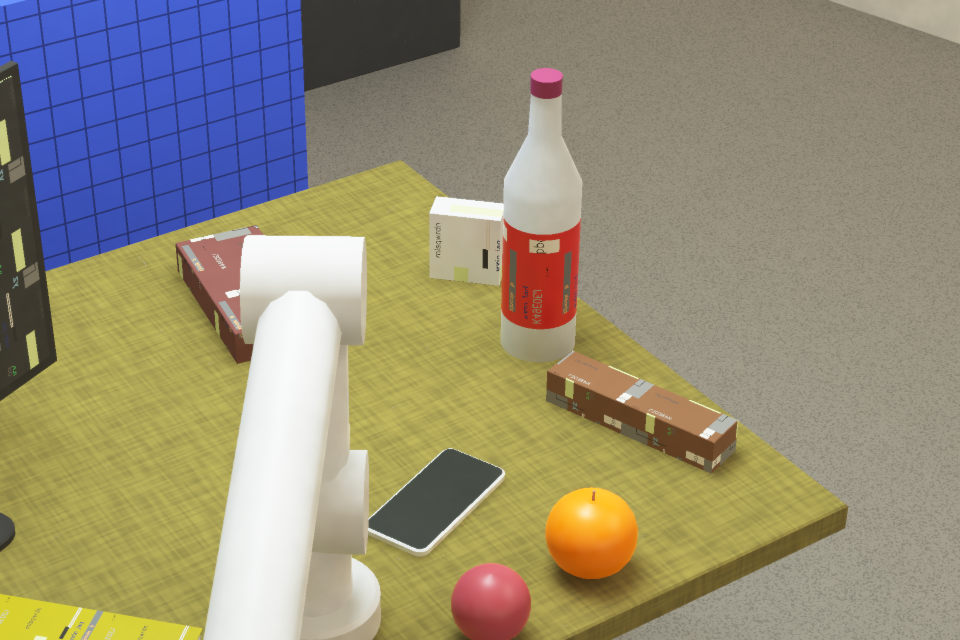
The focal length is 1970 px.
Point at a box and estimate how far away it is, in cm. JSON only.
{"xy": [642, 411], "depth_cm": 184.6}
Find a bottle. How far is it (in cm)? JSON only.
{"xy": [541, 234], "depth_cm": 189.1}
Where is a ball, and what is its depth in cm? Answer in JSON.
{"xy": [491, 603], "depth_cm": 159.4}
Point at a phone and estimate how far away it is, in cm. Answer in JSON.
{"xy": [434, 502], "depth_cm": 177.6}
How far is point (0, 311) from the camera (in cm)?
174.9
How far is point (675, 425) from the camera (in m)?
1.828
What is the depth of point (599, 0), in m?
4.167
